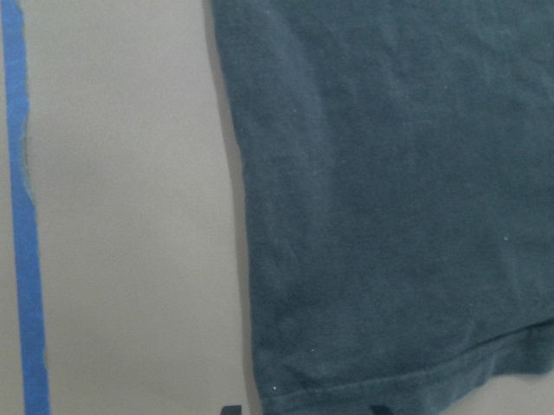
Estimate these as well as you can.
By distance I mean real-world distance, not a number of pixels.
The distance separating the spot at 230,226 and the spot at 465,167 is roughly 11 cm.
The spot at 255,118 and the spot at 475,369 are 15 cm apart.
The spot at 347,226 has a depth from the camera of 18 cm.
